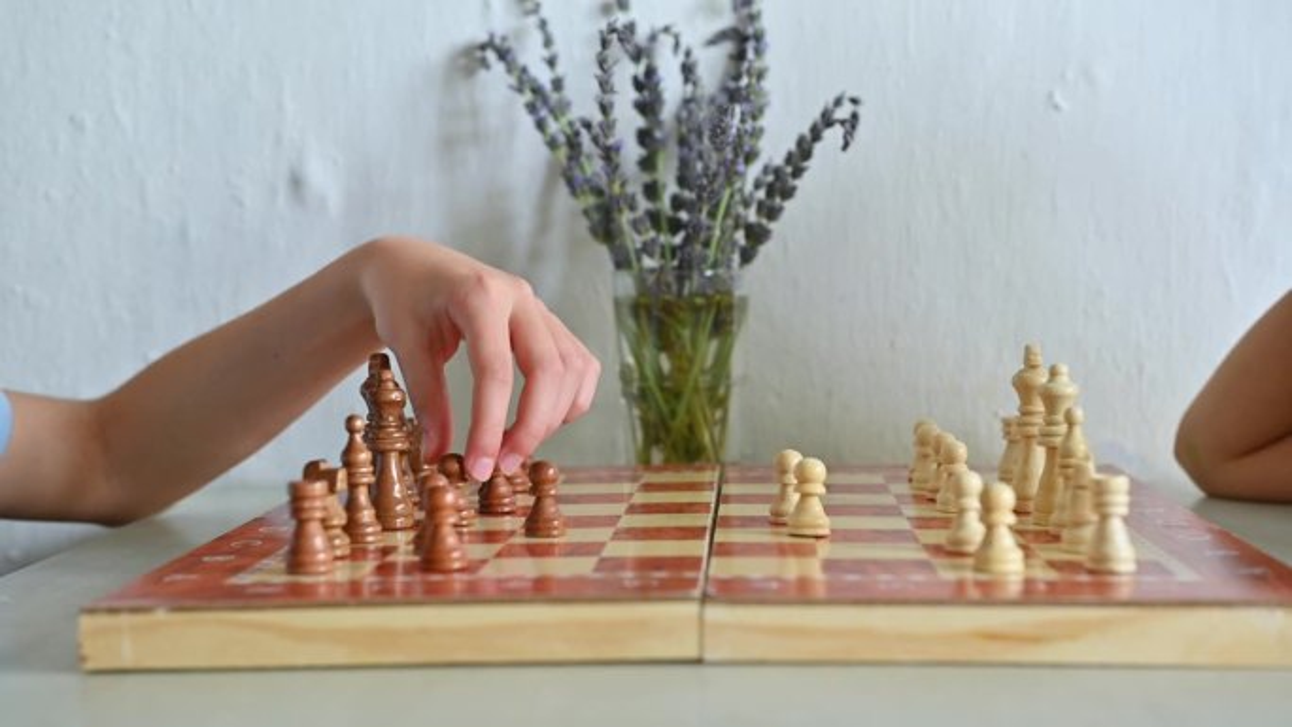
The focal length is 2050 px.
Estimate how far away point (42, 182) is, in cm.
105.6
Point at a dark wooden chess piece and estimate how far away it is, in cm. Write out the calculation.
Location: (391, 456)
Edge pixels: (386, 371), (395, 529)
Apparent span = sqrt((395 - 386)^2 + (529 - 371)^2) = 158 px
Real span: about 6.1 cm
Depth = focal length * real span / apparent span = 2050 * 6.1 / 158 = 79.1 cm
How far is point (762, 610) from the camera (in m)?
0.641
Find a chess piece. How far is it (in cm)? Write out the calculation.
Location: (1028, 429)
Edge pixels: (1026, 512), (1032, 344)
Apparent span = sqrt((1032 - 1026)^2 + (512 - 344)^2) = 168 px
Real span: about 6.7 cm
Depth = focal length * real span / apparent span = 2050 * 6.7 / 168 = 81.8 cm
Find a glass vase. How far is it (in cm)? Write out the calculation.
Location: (679, 365)
Edge pixels: (679, 286), (679, 463)
Apparent span = 463 - 286 = 177 px
Real span: about 8.3 cm
Depth = focal length * real span / apparent span = 2050 * 8.3 / 177 = 96.1 cm
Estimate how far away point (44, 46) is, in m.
1.051
